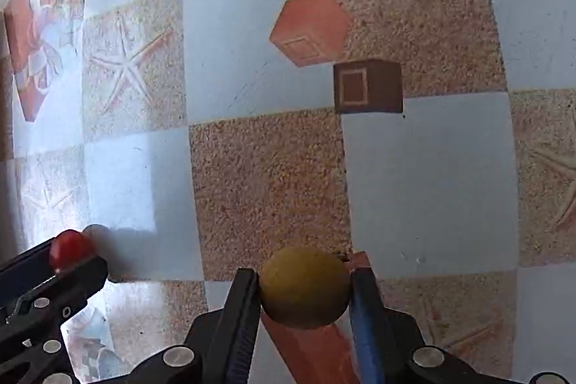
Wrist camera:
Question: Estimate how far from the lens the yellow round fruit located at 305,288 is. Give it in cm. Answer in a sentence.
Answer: The yellow round fruit located at 305,288 is at a depth of 10.5cm.

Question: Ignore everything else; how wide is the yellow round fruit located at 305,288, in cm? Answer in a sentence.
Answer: The true width of the yellow round fruit located at 305,288 is 2.5cm.

